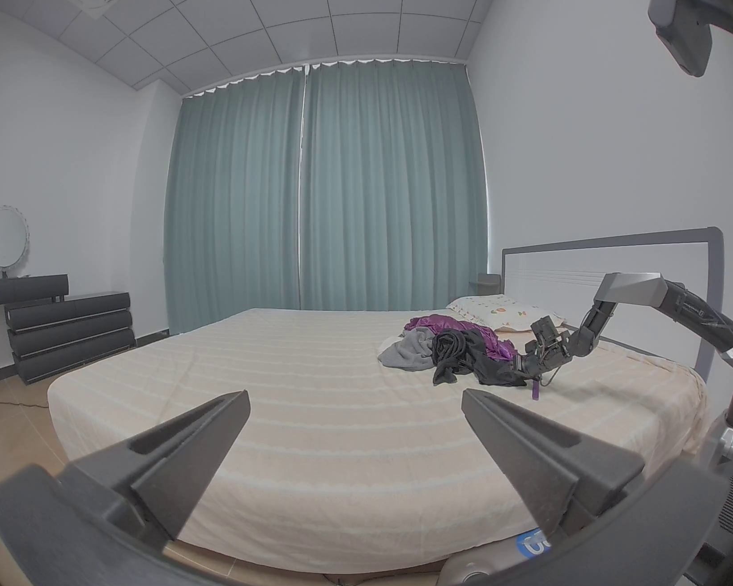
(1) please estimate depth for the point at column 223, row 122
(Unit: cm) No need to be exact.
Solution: 184 centimeters
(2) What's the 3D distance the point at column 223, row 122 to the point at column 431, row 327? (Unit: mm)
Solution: 2799 millimeters
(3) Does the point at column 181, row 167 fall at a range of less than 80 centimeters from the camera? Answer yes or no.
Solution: no
